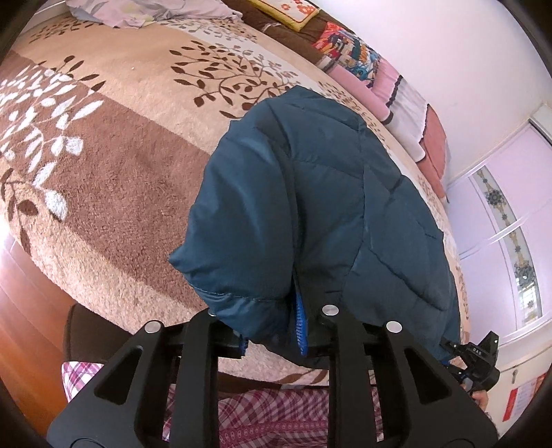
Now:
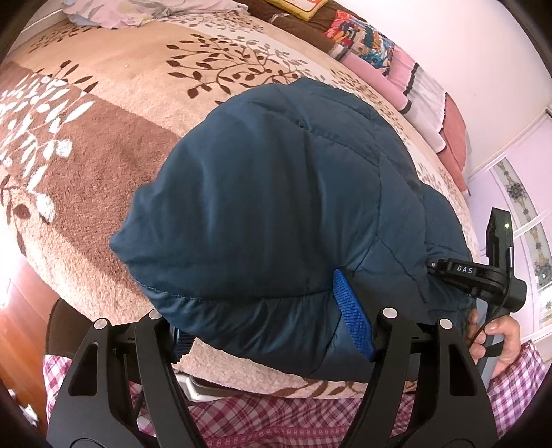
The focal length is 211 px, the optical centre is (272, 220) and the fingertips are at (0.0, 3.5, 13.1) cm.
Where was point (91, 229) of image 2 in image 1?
[109, 228]
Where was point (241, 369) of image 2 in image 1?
[253, 357]
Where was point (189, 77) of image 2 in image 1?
[194, 85]
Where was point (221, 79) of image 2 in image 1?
[223, 89]
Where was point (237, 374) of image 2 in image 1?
[250, 362]
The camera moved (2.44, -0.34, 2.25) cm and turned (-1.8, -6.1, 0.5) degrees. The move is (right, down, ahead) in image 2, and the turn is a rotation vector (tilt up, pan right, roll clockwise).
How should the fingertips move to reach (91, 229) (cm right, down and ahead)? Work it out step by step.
Same point in image 1: (109, 228)
Lens distortion: too large to triangulate
Depth by eye ≈ 11.1 cm
Right of the camera ≈ -13.1 cm
Down from the camera ≈ 0.6 cm
Offset = (right, down, depth) - fingertips = (-13.1, 0.6, 11.1) - (0.0, 3.5, 13.1) = (-13.1, -2.9, -2.0) cm
Would closing now pinch that exact spot? no
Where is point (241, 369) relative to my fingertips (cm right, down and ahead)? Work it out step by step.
Same point in image 1: (253, 357)
Lens distortion: too large to triangulate
Depth by eye ≈ 12.5 cm
Right of the camera ≈ -2.3 cm
Down from the camera ≈ 10.9 cm
Offset = (right, down, depth) - fingertips = (-2.3, 10.9, 12.5) - (0.0, 3.5, 13.1) = (-2.3, 7.4, -0.6) cm
Would closing now pinch that exact spot? no
